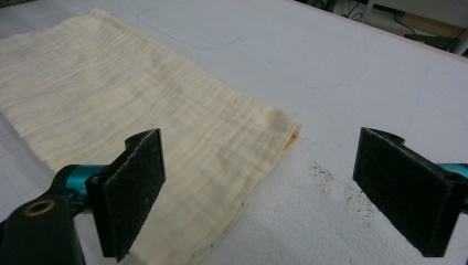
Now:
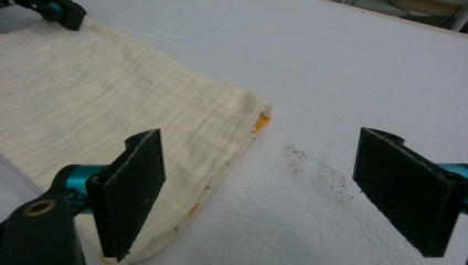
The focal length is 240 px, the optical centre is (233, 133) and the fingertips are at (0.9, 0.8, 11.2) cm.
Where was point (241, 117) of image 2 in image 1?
[274, 135]
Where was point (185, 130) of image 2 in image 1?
[217, 144]
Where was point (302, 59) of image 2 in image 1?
[325, 77]
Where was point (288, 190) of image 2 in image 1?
[317, 211]
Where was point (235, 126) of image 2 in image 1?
[268, 144]
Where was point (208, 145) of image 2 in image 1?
[241, 161]
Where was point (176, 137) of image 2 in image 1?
[207, 150]
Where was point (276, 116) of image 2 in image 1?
[302, 134]
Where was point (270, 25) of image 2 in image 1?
[293, 41]
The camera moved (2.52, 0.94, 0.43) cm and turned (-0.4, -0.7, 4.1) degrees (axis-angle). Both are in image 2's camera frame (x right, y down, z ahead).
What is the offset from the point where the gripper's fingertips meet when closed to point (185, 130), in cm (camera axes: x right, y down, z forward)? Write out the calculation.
In image 1: (217, 144)
Lens distortion: small
With the camera's turn undone = (217, 144) rotated by (0.4, 0.7, -4.1) degrees = (221, 143)
Disparity in x = 221 - 185 = 36 px
Pixels from centre = 221 - 233 = -12 px
Depth = (focal length × move right - pixels from centre × move ahead) / disparity = (240 × 2.52 - (-12) × 0.43) / 36 = (604.8 - (-5.16)) / 36 = 609.96 / 36 = 16.9 cm
Right of the camera = (x - centre x) × depth / focal length = (185 - 233) × 16.9 / 240 = -3.4 cm
Down from the camera = (y - centre y) × depth / focal length = (130 - 133) × 16.9 / 240 = -0.2 cm
From the fingertips = (right, down, depth) - fingertips = (-3.4, -0.2, 16.9) - (0.9, 0.8, 11.2) = (-4.3, -1.0, 5.7) cm
Between the fingers? no
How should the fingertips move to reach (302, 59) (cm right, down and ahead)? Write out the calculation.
In image 1: (325, 77)
Lens distortion: small
With the camera's turn undone = (325, 77) rotated by (0.4, 0.7, -4.1) degrees = (324, 68)
Disparity in x = 324 - 302 = 22 px
Pixels from centre = 324 - 233 = 91 px
Depth = (focal length × move right - pixels from centre × move ahead) / disparity = (240 × 2.52 - 91 × 0.43) / 22 = (604.8 - 39.13) / 22 = 565.67 / 22 = 25.7 cm
Right of the camera = (x - centre x) × depth / focal length = (302 - 233) × 25.7 / 240 = 7.4 cm
Down from the camera = (y - centre y) × depth / focal length = (59 - 133) × 25.7 / 240 = -7.9 cm
From the fingertips = (right, down, depth) - fingertips = (7.4, -7.9, 25.7) - (0.9, 0.8, 11.2) = (6.5, -8.7, 14.5) cm
Between the fingers? no
